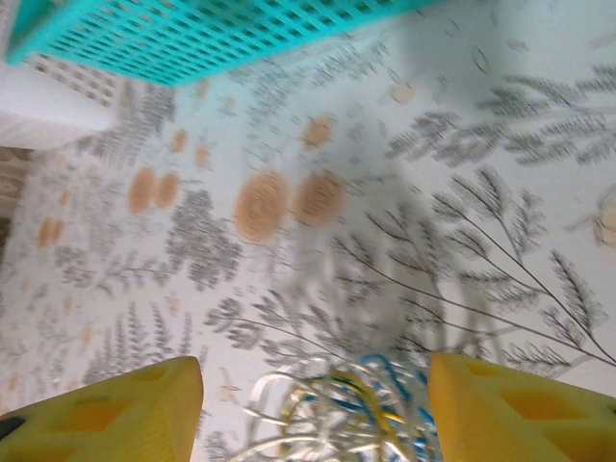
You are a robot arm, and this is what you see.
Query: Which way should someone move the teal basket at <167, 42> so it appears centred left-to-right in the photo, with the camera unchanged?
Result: right
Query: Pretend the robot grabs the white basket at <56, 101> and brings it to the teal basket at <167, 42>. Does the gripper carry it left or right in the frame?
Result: right
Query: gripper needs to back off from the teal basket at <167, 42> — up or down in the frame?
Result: down
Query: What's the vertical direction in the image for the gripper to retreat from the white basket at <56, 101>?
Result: down
